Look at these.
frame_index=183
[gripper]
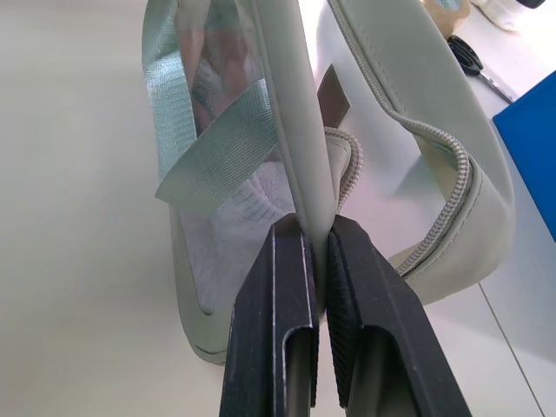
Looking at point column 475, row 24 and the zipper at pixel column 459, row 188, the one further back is point column 475, row 24.
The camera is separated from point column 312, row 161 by 7.9cm.
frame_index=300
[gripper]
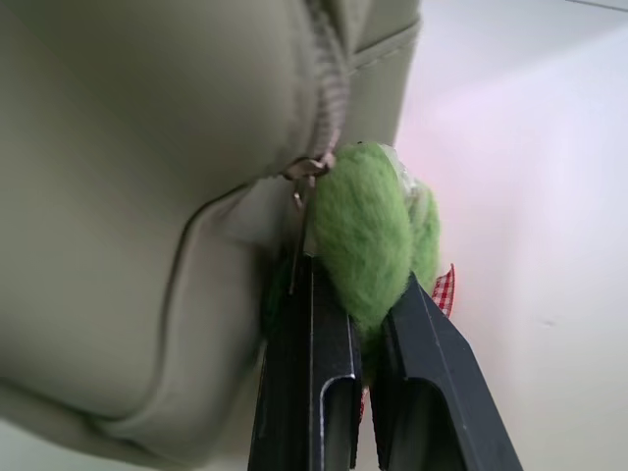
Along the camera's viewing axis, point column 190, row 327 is 6.3cm out.
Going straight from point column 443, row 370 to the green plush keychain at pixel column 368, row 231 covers 2.4cm.
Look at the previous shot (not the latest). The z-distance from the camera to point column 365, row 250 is 7.1cm.
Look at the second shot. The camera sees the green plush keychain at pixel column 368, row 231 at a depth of 6.4cm.
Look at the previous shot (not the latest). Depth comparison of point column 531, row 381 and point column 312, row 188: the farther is point column 531, row 381.
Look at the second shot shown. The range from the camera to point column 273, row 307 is 7.8cm.
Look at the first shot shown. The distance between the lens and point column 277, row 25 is 8.1cm.
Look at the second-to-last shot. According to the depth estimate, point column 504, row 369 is 27.4cm from the camera.
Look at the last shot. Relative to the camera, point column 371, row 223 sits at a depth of 6.4cm.
